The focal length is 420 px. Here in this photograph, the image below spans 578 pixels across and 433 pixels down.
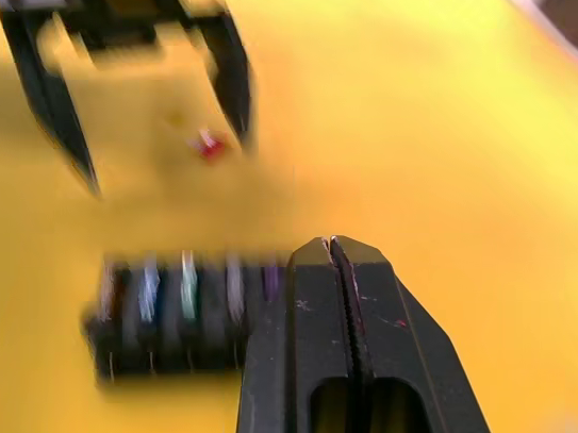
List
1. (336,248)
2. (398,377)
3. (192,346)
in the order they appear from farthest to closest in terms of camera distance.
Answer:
(192,346)
(336,248)
(398,377)

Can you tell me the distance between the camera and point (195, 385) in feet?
0.56

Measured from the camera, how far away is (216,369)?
0.16 metres

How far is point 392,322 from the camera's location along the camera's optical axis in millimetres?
66

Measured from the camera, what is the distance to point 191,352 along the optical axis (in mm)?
155

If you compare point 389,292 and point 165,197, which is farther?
point 165,197

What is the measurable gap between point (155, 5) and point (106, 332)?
143 millimetres

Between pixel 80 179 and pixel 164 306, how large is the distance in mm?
113

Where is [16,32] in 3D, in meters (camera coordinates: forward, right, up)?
(0.172, -0.114, 0.077)

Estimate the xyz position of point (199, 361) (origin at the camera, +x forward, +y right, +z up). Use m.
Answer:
(0.158, -0.034, -0.055)

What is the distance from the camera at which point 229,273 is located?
16.7cm

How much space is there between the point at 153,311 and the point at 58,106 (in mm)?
96

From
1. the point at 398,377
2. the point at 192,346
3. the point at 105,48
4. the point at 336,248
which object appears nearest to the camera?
the point at 398,377

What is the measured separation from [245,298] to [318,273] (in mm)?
93

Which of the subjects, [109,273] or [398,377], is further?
[109,273]

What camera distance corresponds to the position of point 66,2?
0.18m

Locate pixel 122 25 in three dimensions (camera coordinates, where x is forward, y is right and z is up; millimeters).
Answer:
(193, -78, 90)

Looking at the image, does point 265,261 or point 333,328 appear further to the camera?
point 265,261

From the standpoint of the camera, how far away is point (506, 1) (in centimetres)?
43.3

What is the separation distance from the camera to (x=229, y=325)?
154 millimetres

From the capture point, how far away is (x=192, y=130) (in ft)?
0.85

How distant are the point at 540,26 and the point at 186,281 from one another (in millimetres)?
441

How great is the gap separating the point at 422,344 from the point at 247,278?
0.361 feet
